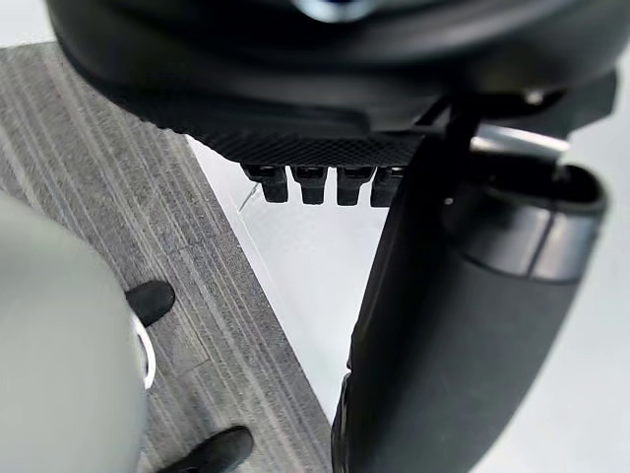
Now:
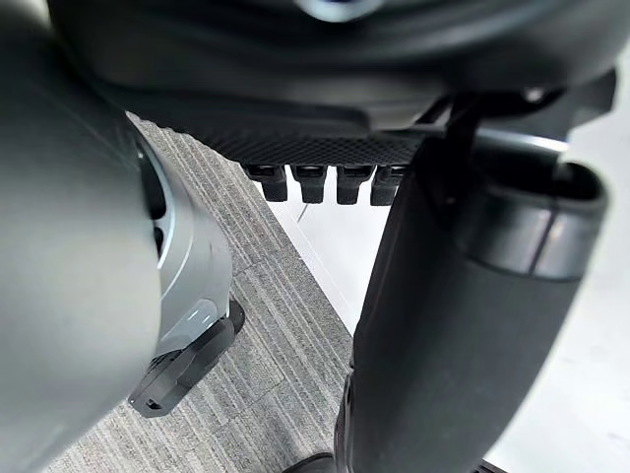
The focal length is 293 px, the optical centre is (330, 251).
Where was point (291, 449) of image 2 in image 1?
[209, 425]
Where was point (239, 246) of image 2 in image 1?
[177, 226]
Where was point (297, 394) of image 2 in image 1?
[220, 374]
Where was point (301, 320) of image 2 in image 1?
[232, 305]
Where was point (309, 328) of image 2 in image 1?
[239, 313]
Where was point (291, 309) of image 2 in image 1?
[224, 294]
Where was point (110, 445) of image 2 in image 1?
hidden
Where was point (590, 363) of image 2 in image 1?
hidden
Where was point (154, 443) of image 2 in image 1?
hidden
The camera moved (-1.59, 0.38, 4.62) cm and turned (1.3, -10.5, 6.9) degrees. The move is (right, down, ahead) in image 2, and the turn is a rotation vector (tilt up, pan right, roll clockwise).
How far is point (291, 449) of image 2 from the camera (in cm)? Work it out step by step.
Same point in image 1: (209, 425)
Lens distortion: small
Without the rotation = (209, 425) rotated by (-1.3, 10.5, -6.9) degrees = (288, 435)
Disparity in y = 435 - 449 = -14 px
Pixels from centre = 435 - 251 = 184 px
Depth = (focal length * move down - pixels from centre * move ahead) / disparity = (293 * 0.38 - 184 * 4.62) / (-14) = (111.34 - 850.08) / (-14) = -738.74 / (-14) = 52.8 cm
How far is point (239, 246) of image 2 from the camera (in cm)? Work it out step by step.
Same point in image 1: (177, 226)
Lens distortion: small
Without the rotation = (177, 226) rotated by (-1.3, 10.5, -6.9) degrees = (239, 248)
Disparity in y = 248 - 246 = 2 px, too small to triangulate
Depth by eye ≈ 57.2 cm
